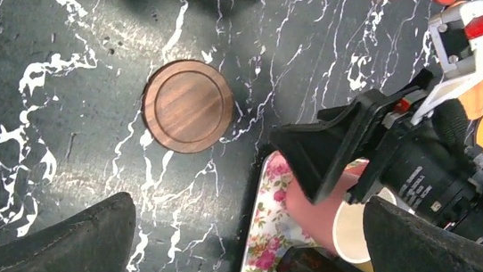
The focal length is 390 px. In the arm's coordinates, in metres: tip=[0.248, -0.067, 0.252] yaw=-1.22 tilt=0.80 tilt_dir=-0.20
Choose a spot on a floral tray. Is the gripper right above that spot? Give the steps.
Floral tray: pixel (262, 239)
Going straight down, the gripper lands at: (127, 123)
Offset right in the picture ~ 0.140 m
Offset up in the picture ~ -0.143 m
Picture right, in the arm's axes = (cos(yaw), sin(yaw)) = (cos(-1.22), sin(-1.22)) = (0.344, -0.939)
Picture up, in the arm's axes = (-sin(yaw), cos(yaw)) = (0.939, 0.344)
Move = offset right * picture right + offset up * picture up = 0.140 * (0.344, -0.939) + (-0.143) * (0.939, 0.344) = (-0.086, -0.181) m
New position = tip + move = (0.248, -0.067) + (-0.086, -0.181) = (0.162, -0.248) m
Distance to move = sqrt((-0.086)**2 + (-0.181)**2) = 0.200 m
Lined up (within 0.02 m)? 0.200 >= 0.02, so no
